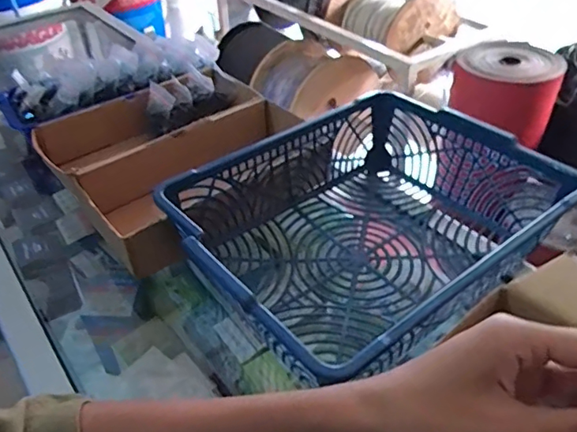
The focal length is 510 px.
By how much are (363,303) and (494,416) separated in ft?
0.744

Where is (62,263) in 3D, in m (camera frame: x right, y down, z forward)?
(-0.317, 0.067, 0.703)

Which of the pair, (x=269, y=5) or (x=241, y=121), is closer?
(x=241, y=121)

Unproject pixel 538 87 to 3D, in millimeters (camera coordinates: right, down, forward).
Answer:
(615, -316, 1315)

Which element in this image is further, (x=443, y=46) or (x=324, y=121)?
(x=443, y=46)

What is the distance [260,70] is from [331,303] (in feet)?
4.760

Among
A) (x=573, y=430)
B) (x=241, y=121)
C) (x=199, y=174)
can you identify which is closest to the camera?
(x=573, y=430)

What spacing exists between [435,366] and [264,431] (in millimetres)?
85

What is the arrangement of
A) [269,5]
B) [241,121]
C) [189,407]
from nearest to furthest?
[189,407] → [241,121] → [269,5]

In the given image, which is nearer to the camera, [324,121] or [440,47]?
[324,121]

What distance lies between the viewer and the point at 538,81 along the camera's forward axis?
1.308 meters

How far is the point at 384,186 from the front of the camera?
570mm

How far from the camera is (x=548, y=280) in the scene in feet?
1.114

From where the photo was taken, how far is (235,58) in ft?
6.397

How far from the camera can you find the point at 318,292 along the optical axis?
1.470 feet

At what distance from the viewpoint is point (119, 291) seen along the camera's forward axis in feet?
1.983

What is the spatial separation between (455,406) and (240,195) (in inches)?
12.23

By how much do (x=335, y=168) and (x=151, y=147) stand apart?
0.654 feet

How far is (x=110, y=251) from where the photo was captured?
2.276ft

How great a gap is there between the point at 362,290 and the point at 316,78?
4.167 ft

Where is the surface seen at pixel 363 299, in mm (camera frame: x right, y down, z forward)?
(63, 71, 443)

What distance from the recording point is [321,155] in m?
0.550

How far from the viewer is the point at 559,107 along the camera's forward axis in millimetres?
1508
